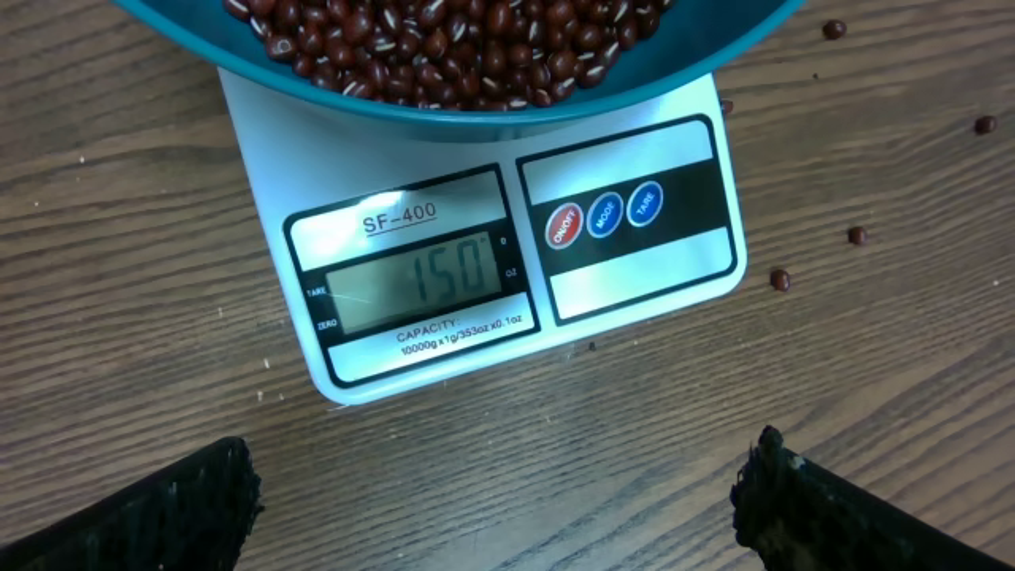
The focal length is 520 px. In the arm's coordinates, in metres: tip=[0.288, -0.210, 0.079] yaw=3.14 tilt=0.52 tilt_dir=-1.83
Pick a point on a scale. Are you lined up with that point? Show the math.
Scale: at (467, 252)
Where the gripper would land: (471, 393)
Offset right in the image: about -0.003 m
Offset up in the image: about 0.048 m
Image right, in the arm's axes = (cos(yaw), sin(yaw)) = (cos(3.14), sin(3.14)) = (-1.000, 0.002)
Image up, in the arm's axes = (-sin(yaw), cos(yaw)) = (-0.002, -1.000)
Move = offset right * image right + offset up * image up = -0.003 * (-1.000, 0.002) + 0.048 * (-0.002, -1.000) = (0.003, -0.048) m
Target = tip + move = (0.288, -0.210) + (0.003, -0.048) = (0.291, -0.258) m
Length of the move = sqrt(0.003^2 + (-0.048)^2) = 0.048 m
Lined up (within 0.02 m)? 0.048 >= 0.02, so no
